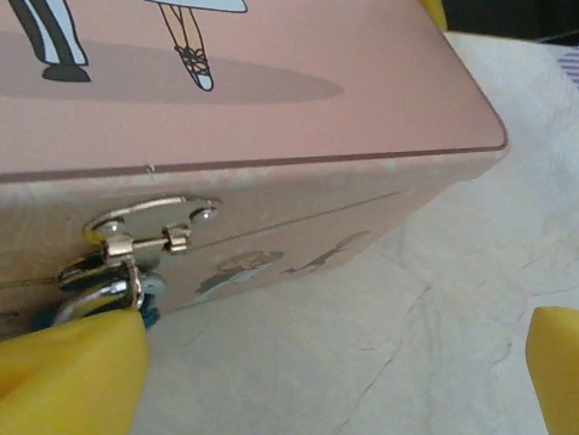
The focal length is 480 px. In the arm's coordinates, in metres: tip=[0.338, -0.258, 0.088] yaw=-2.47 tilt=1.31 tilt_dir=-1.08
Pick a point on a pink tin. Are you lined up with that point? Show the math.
Pink tin: at (255, 102)
Where the gripper would land, going straight down: (193, 426)
Error right in the picture ≈ -0.031 m (as if seen from straight overhead; perspective puts the point's pixel right of the landing spot)
Error up in the picture ≈ 0.032 m
Picture right, in the arm's axes = (cos(yaw), sin(yaw)) = (cos(-2.47), sin(-2.47)) = (-0.783, -0.622)
Picture up, in the arm's axes = (-sin(yaw), cos(yaw)) = (0.622, -0.783)
Move = error right × picture right + error up × picture up = -0.031 × (-0.783, -0.622) + 0.032 × (0.622, -0.783) = (0.044, -0.006) m
Target = tip + move = (0.338, -0.258) + (0.044, -0.006) = (0.382, -0.264) m
Distance to move = √(0.044² + (-0.006)²) = 0.044 m
Lined up (within 0.02 m)? 0.044 ≥ 0.02, so no
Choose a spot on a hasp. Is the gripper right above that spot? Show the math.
Hasp: at (152, 219)
Where the gripper would land, going straight down: (193, 426)
Error right in the picture ≈ -0.041 m
Error up in the picture ≈ 0.007 m
Picture right, in the arm's axes = (cos(yaw), sin(yaw)) = (cos(-2.47), sin(-2.47)) = (-0.783, -0.622)
Picture up, in the arm's axes = (-sin(yaw), cos(yaw)) = (0.622, -0.783)
Move = error right × picture right + error up × picture up = -0.041 × (-0.783, -0.622) + 0.007 × (0.622, -0.783) = (0.036, 0.020) m
Target = tip + move = (0.338, -0.258) + (0.036, 0.020) = (0.374, -0.238) m
Distance to move = √(0.036² + 0.020²) = 0.041 m
Lined up (within 0.02 m)? 0.041 ≥ 0.02, so no
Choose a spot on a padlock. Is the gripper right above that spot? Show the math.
Padlock: at (100, 294)
Where the gripper would land, going straight down: (193, 426)
Error right in the picture ≈ -0.042 m
Error up in the picture ≈ 0.000 m
Picture right, in the arm's axes = (cos(yaw), sin(yaw)) = (cos(-2.47), sin(-2.47)) = (-0.783, -0.622)
Picture up, in the arm's axes = (-sin(yaw), cos(yaw)) = (0.622, -0.783)
Move = error right × picture right + error up × picture up = -0.042 × (-0.783, -0.622) + 0.000 × (0.622, -0.783) = (0.033, 0.026) m
Target = tip + move = (0.338, -0.258) + (0.033, 0.026) = (0.371, -0.232) m
Distance to move = √(0.033² + 0.026²) = 0.042 m
Lined up (within 0.02 m)? 0.042 ≥ 0.02, so no
